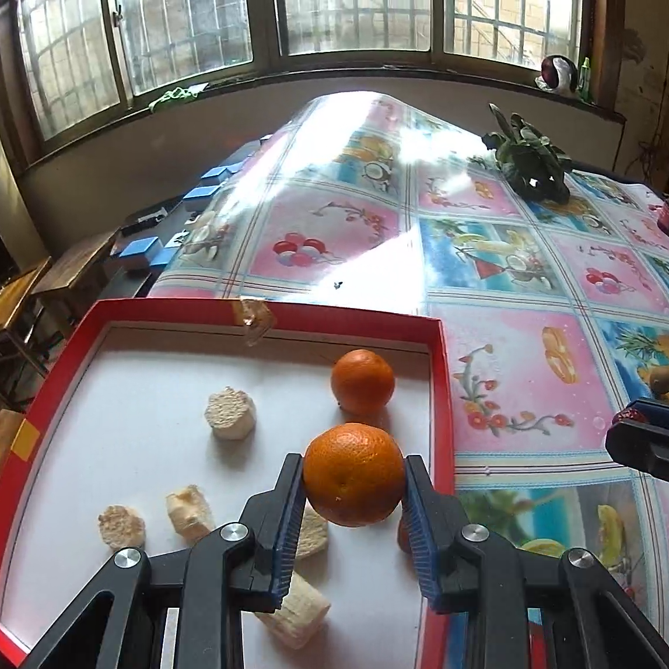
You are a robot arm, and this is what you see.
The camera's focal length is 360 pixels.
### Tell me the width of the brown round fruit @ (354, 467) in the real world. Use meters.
Close to 0.032 m.

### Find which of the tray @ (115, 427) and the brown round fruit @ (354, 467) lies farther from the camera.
That's the tray.

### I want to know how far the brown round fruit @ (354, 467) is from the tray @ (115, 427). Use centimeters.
About 17.8 cm.

